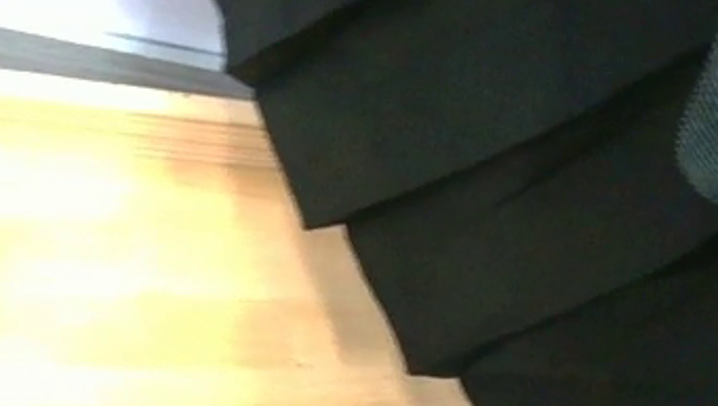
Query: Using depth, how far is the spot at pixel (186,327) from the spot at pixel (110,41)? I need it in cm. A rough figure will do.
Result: 14 cm or so.
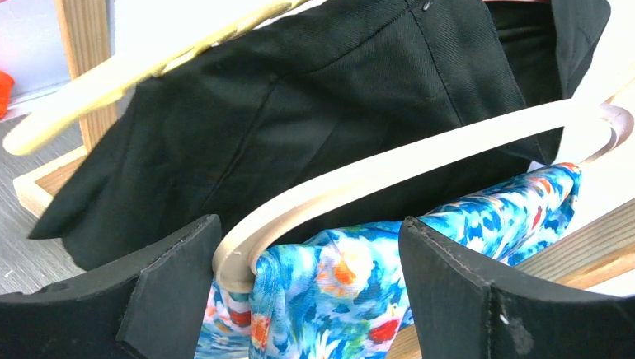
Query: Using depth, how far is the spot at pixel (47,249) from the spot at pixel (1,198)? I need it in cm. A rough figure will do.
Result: 11 cm or so.
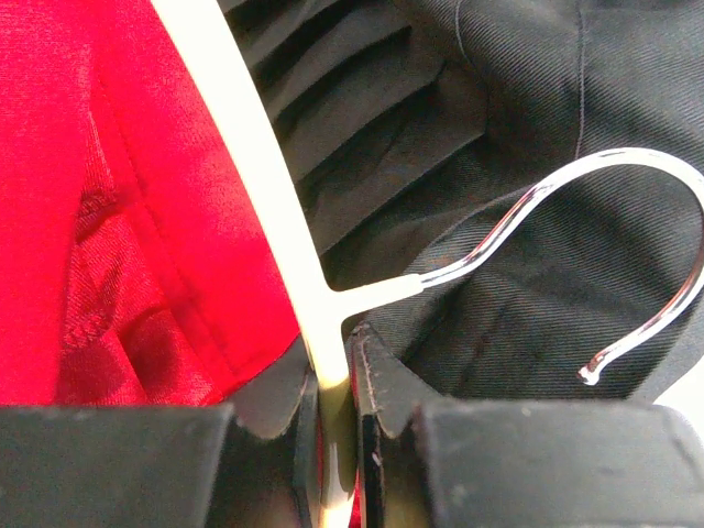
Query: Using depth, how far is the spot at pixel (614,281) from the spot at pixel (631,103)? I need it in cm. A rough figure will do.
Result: 5 cm or so.
